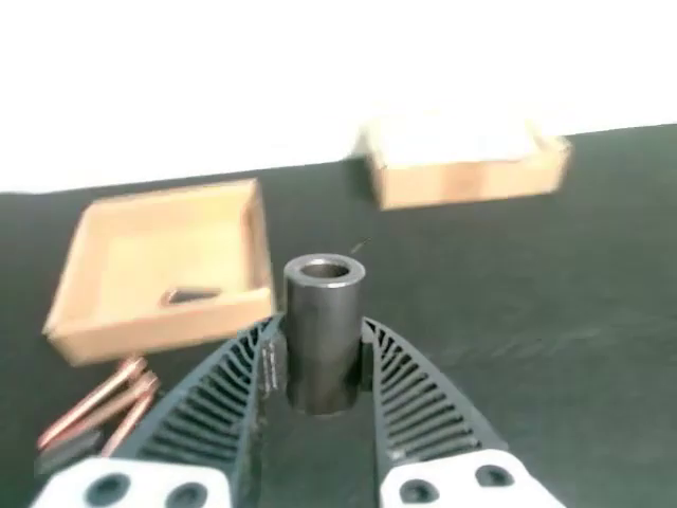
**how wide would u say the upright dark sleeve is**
0.020 metres

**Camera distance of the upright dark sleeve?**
0.118 metres

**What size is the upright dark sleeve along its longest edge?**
0.042 metres

